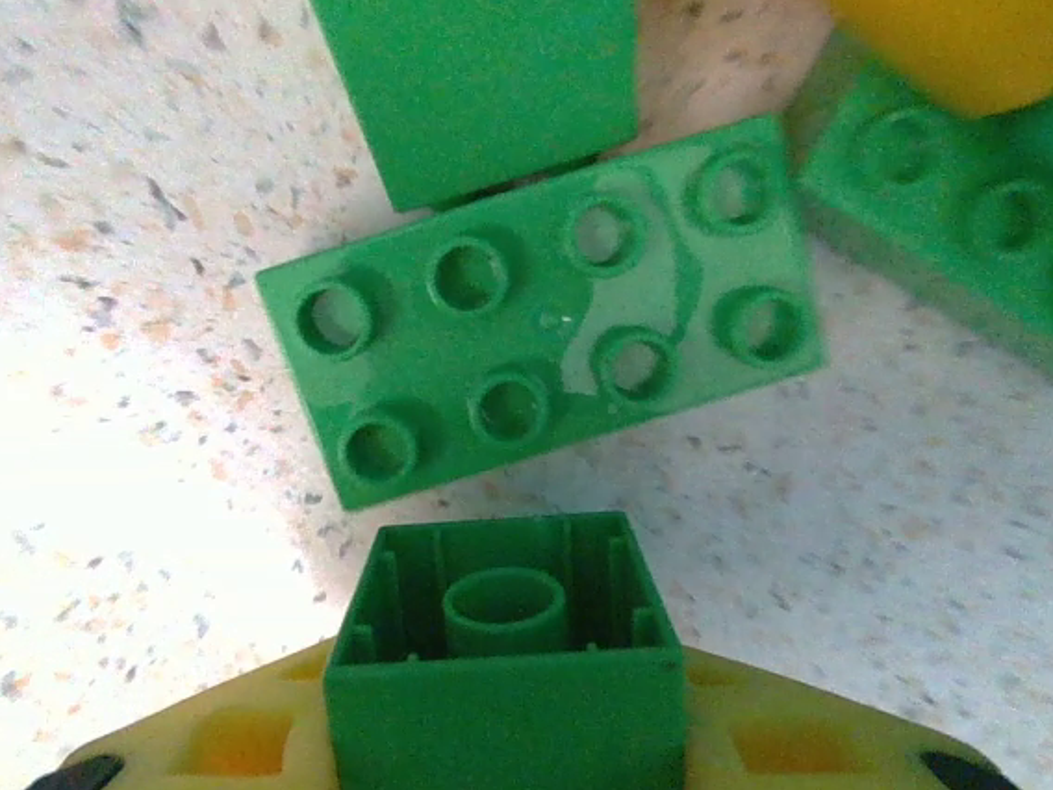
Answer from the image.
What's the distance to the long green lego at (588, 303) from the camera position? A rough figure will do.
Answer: 9cm.
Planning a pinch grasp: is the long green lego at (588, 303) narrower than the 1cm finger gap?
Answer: No.
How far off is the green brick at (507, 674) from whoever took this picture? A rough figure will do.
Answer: 6cm.
